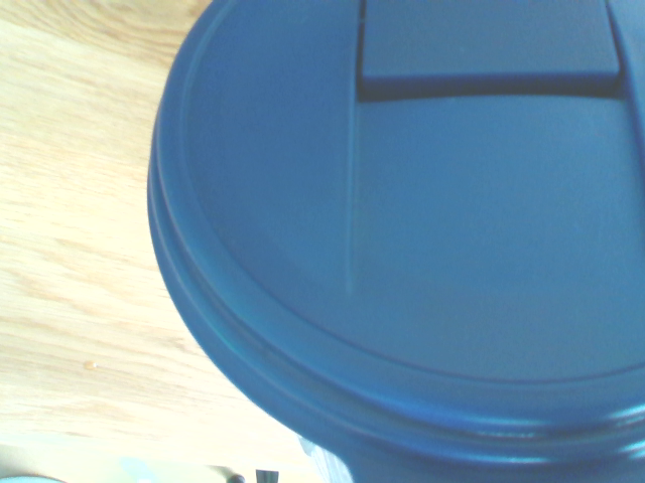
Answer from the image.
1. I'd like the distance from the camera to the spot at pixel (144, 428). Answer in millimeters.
401 mm.
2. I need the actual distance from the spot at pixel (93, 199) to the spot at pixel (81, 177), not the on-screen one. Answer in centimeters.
It comes to 1.3 cm.
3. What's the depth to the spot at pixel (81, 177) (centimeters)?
Approximately 32.0 cm.
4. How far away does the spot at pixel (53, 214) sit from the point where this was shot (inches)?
That's 12.8 in.
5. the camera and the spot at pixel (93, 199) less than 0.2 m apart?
nope
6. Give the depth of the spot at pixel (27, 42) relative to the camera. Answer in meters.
0.288 m.
